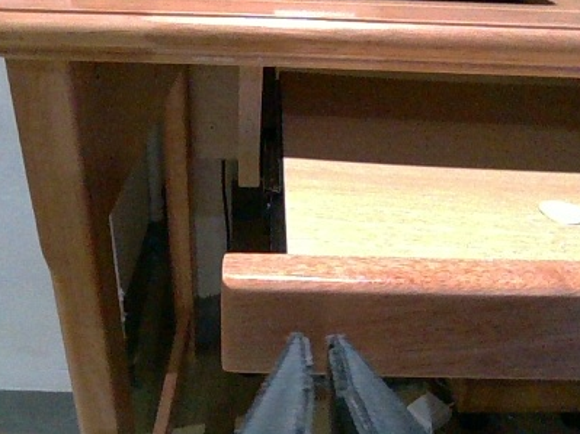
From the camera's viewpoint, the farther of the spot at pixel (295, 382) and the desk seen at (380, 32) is the desk seen at (380, 32).
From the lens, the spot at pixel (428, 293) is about 204 millimeters away.
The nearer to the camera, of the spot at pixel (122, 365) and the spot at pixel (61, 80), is the spot at pixel (61, 80).
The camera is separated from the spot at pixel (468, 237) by 274 millimeters.
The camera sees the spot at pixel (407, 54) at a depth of 307 millimeters.
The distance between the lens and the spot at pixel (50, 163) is 344 millimeters.
